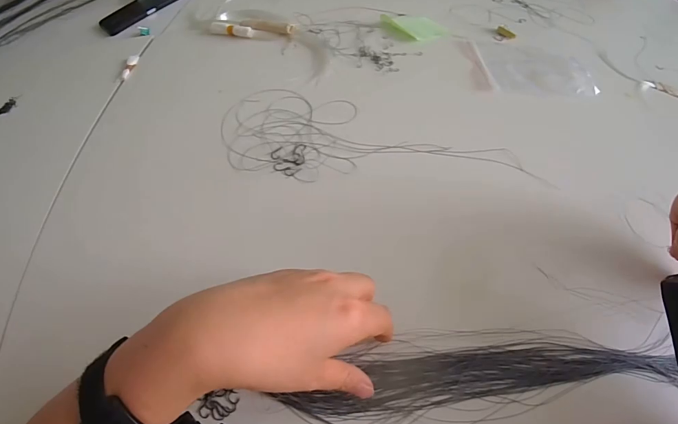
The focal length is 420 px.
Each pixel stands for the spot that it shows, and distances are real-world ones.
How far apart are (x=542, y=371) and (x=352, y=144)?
0.255 metres

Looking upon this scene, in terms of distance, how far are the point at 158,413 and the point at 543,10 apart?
757 millimetres

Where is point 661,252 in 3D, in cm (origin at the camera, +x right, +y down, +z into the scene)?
(31.3, 2.6, 32.0)

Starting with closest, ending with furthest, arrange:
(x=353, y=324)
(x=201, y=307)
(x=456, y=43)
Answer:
(x=201, y=307) < (x=353, y=324) < (x=456, y=43)

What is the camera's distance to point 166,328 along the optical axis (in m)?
0.184

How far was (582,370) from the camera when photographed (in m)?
0.264

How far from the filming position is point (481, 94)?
43.1 centimetres

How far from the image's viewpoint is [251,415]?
25.8 centimetres

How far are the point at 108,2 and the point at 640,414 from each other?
3.097ft

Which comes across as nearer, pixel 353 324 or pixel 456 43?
pixel 353 324

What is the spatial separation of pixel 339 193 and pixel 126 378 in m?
0.229

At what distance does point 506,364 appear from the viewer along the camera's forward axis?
0.271 m

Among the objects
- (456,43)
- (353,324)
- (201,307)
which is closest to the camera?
(201,307)

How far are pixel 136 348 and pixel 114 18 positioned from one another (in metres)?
0.637

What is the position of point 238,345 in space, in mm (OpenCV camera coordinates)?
(-45, 59, 177)

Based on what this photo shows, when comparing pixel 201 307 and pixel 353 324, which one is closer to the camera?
pixel 201 307

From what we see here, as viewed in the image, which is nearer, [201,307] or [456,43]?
[201,307]

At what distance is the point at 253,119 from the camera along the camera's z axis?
40.9cm

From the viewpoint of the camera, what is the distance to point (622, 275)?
1.013ft

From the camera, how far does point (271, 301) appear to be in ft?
0.647

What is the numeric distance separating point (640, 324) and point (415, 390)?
21.0cm

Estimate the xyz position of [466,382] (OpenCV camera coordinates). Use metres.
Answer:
(0.090, 0.117, 0.266)

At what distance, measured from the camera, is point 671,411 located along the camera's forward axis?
226mm
